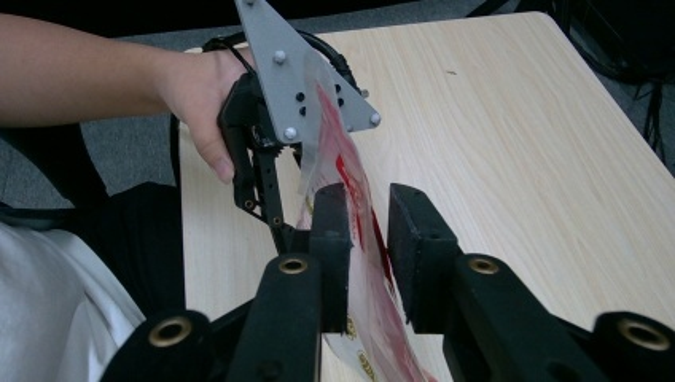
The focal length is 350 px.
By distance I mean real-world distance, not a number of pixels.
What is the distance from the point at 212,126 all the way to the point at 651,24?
5.313 feet

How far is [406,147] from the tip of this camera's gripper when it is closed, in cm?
33.4

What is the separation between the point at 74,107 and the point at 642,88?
180.4 centimetres

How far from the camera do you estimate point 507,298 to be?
61 millimetres

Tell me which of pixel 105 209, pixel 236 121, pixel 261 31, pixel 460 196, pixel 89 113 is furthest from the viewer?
pixel 105 209

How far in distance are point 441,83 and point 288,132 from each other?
1.232 ft

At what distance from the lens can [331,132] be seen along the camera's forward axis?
0.14 meters

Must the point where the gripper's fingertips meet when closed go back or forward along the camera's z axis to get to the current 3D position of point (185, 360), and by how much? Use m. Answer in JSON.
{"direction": "back", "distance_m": 0.059}

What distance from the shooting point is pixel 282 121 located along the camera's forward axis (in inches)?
6.68

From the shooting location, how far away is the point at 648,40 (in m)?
1.23

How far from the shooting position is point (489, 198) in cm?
40.5

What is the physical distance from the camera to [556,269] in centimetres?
37.1

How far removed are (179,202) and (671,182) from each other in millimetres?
633

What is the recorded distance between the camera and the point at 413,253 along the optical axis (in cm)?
7.9

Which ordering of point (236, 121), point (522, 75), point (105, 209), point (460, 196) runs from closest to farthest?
point (236, 121), point (460, 196), point (105, 209), point (522, 75)

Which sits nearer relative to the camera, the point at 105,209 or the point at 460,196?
the point at 460,196

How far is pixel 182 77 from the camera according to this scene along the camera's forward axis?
0.24m

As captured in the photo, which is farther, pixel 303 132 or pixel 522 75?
pixel 522 75

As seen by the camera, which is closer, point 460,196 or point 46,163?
point 460,196

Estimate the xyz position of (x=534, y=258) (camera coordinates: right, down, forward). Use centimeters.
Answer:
(21.5, 7.4, 37.5)

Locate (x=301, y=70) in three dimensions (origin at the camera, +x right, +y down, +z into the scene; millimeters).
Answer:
(-17, -59, 169)

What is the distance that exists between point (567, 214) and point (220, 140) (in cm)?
39.2

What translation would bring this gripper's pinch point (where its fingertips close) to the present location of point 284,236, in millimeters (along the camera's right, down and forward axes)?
(-45, 24, 122)

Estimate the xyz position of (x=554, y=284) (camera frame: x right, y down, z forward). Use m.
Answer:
(0.231, 0.099, 0.364)

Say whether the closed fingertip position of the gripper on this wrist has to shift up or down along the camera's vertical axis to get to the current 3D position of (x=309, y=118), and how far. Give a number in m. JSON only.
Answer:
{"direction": "up", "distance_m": 0.043}

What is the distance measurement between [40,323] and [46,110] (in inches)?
7.21

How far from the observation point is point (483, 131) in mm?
449
